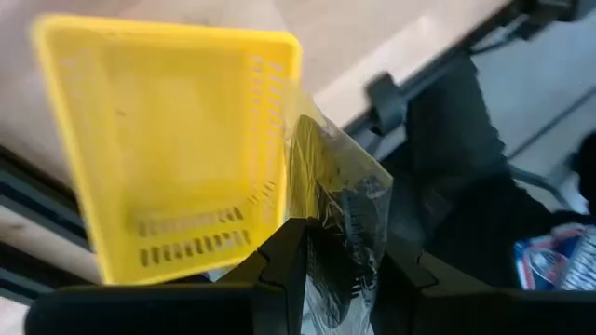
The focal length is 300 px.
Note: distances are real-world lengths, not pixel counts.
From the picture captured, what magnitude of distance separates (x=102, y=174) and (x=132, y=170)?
0.04 m

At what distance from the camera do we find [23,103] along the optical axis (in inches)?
6.84

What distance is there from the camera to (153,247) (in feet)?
0.77

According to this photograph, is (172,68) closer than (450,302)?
No

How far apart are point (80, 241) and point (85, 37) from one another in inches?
6.05

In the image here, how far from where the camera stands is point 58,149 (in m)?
0.19

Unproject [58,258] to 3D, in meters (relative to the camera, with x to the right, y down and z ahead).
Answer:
(-0.187, 0.068, 0.230)

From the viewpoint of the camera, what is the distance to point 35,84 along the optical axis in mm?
172

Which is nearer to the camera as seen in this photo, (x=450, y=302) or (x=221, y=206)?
(x=450, y=302)

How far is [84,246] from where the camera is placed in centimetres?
22.4

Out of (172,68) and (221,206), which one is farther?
(221,206)

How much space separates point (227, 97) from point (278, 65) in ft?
0.20

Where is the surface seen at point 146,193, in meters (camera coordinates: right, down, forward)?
(-0.119, 0.017, 0.232)

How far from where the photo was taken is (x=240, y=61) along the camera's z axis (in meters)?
0.21

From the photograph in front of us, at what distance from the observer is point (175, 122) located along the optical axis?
8.50 inches

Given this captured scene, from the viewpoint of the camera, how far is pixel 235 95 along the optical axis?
0.22m

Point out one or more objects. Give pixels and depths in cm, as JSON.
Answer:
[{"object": "yellow bin", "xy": [159, 140], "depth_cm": 21.7}]

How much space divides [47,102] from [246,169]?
5.39 inches
